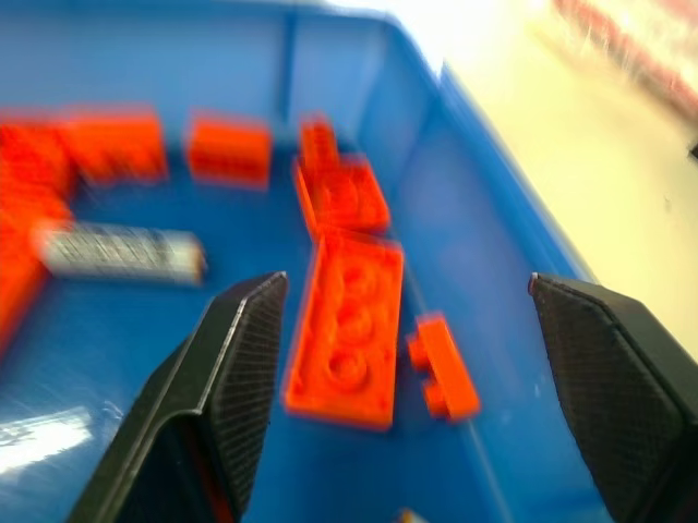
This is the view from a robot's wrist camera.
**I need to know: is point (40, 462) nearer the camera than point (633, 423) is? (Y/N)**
N

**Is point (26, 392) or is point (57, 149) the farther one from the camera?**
point (57, 149)

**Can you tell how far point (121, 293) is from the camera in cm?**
15.4

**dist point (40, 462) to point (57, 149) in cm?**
11.1

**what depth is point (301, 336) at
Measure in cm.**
14.2

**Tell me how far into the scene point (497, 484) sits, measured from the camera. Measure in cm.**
13.9

